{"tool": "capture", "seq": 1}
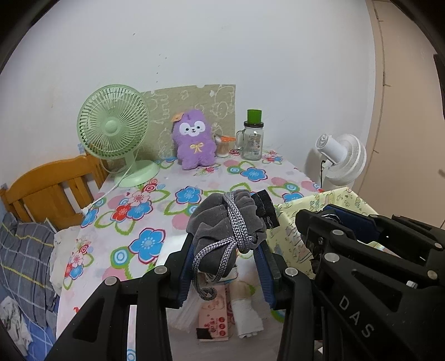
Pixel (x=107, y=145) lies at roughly 37 cm from the camera.
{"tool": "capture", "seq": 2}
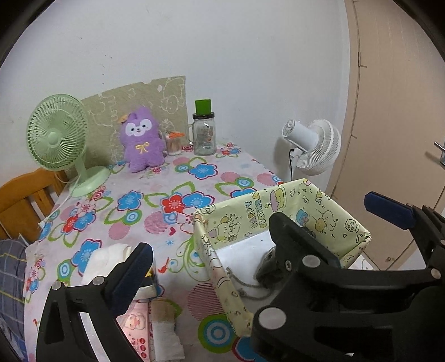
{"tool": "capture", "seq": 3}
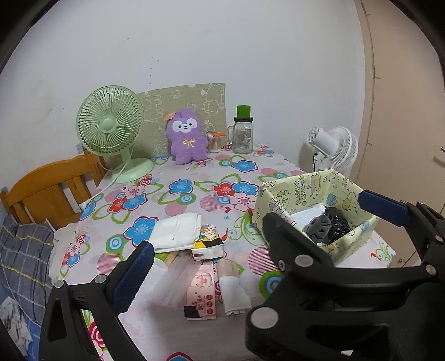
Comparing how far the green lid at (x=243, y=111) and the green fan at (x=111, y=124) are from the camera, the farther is the green lid.
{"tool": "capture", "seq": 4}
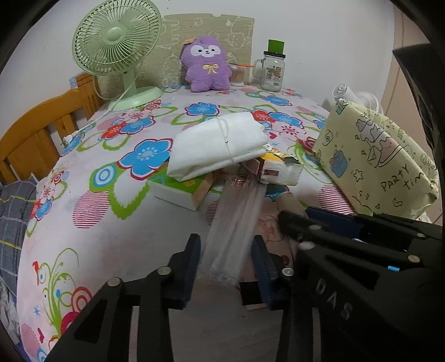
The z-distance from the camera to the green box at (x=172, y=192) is 15 cm.
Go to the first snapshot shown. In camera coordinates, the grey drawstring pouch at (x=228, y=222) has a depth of 10 cm.
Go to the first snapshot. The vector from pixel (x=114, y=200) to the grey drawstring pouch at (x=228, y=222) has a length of 47 cm.
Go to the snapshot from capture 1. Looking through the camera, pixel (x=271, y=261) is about 9 cm away.
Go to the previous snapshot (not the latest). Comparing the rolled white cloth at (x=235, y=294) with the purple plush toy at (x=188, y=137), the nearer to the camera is the rolled white cloth.
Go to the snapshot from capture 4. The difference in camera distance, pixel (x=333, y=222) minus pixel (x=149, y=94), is -27 cm.
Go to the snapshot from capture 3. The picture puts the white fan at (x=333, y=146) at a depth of 71 cm.
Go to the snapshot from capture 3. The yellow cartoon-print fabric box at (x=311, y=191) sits 32 cm from the camera.
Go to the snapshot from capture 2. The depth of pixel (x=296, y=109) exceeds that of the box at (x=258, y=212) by 56 cm.
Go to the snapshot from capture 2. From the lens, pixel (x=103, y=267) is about 18 cm away.
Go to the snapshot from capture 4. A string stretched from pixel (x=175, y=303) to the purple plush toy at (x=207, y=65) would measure 53 cm.
